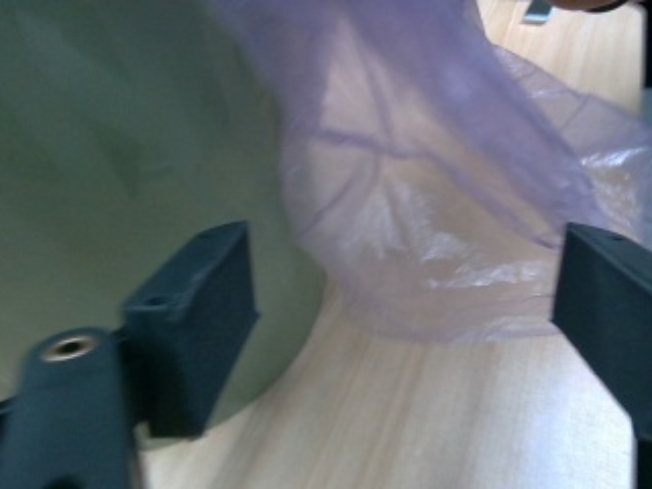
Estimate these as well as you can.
**which one is more distant the bag @ (426, 204) or the spot at (648, 394)**
bag @ (426, 204)

**Can you tell how far the spot at (223, 208) is from the camera? Give it in inches. A rough figure will do. Number only.**
6

**Please report the distance between the lens and the spot at (524, 76). Give it in inches. A rough figure will do. Number only.**
12

